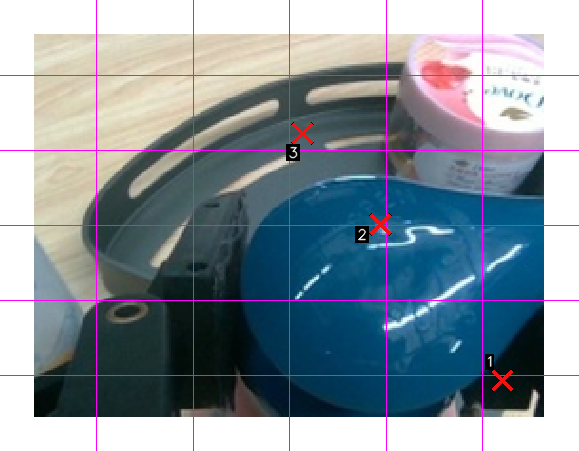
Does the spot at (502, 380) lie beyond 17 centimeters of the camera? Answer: No.
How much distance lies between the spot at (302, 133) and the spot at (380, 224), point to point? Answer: Around 26.1 centimeters, point to point.
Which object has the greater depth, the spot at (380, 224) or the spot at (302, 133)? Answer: The spot at (302, 133).
